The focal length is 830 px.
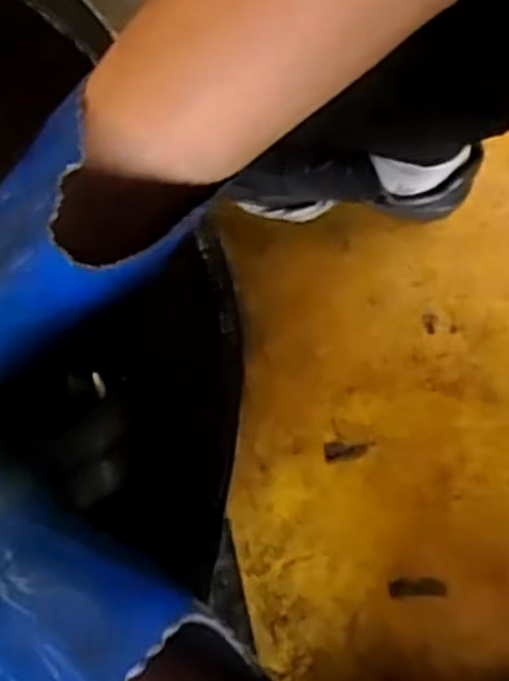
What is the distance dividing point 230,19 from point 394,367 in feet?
1.852

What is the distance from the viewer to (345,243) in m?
0.808

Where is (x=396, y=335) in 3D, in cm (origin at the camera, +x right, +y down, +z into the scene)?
(13.3, -0.6, 80.2)

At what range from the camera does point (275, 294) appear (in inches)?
31.01

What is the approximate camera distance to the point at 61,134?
27.9 cm

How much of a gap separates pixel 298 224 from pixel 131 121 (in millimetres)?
531

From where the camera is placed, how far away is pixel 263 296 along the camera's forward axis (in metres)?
0.785

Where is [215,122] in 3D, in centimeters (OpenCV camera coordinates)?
(-1.4, -7.7, 28.5)

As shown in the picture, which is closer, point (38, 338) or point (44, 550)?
point (44, 550)

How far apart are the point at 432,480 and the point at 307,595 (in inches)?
6.08

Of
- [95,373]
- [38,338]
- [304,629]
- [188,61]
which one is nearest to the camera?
[188,61]

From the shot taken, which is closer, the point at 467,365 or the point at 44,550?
the point at 44,550

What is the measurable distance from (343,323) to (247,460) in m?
0.158

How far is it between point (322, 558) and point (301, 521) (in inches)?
1.38

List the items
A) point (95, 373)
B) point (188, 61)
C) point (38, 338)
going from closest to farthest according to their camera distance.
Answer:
point (188, 61) < point (38, 338) < point (95, 373)

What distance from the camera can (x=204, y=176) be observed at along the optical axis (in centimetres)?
29.7

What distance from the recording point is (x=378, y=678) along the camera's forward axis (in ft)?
2.454

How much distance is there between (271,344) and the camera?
77.8 centimetres

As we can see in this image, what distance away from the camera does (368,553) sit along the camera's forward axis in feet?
2.505

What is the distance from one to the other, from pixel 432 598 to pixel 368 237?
1.088 feet

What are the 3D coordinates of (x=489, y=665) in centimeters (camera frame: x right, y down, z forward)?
(20.0, 27.8, 76.1)

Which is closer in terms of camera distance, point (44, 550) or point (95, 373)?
point (44, 550)

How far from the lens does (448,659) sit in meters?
0.758
